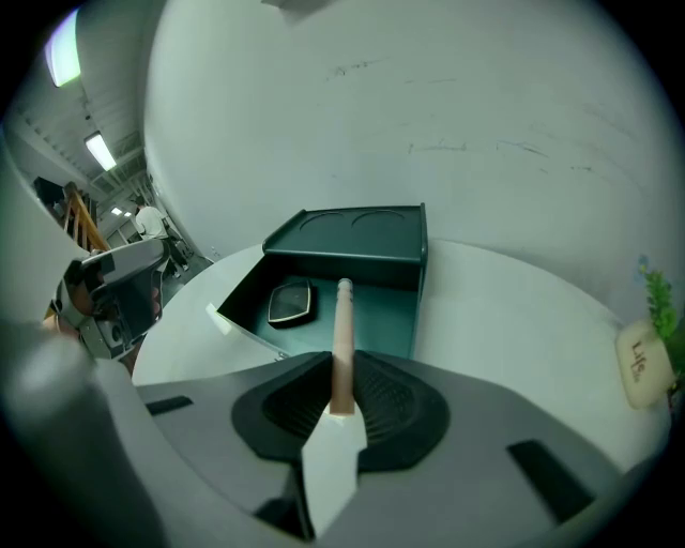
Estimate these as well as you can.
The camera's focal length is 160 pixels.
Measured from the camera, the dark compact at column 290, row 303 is 21.5 centimeters away.
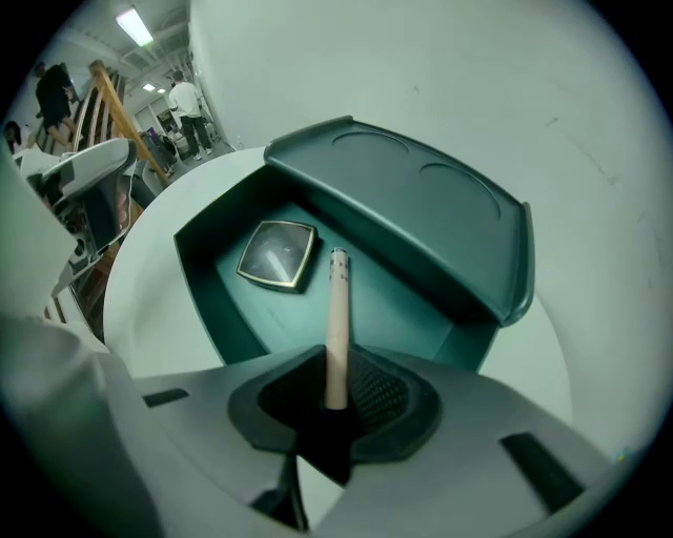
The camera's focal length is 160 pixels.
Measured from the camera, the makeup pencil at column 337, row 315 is 12.5 centimeters away.
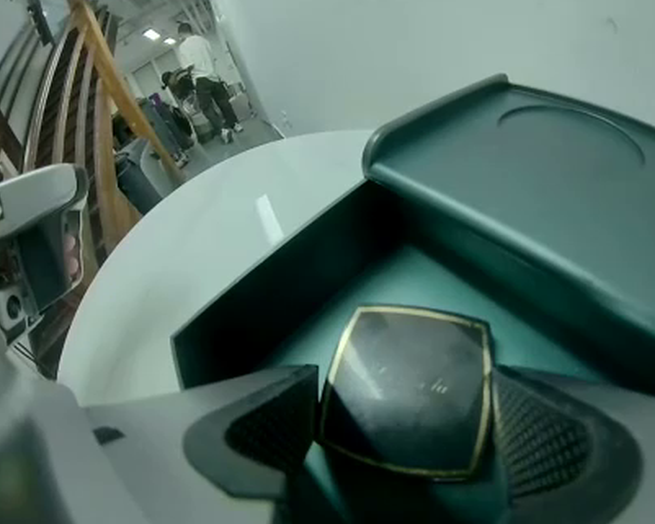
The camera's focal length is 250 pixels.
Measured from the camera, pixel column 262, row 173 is 31.7 centimeters away.
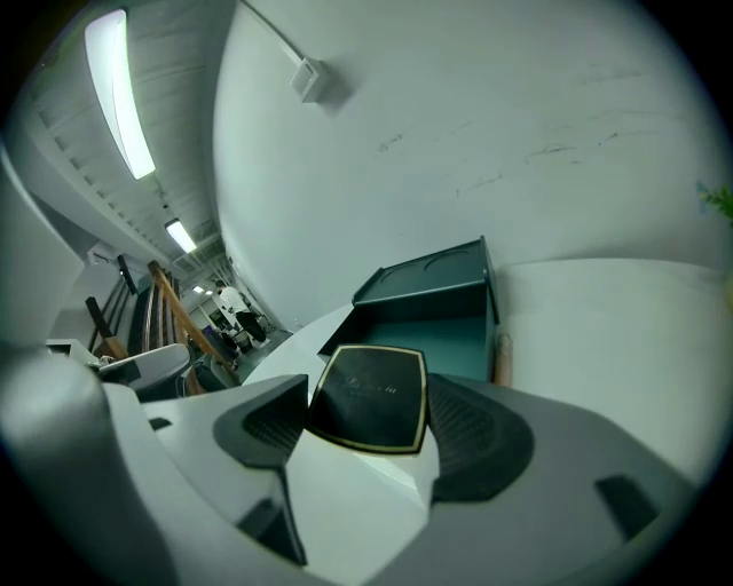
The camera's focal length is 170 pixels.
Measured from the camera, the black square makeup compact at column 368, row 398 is 8.5 centimeters away.
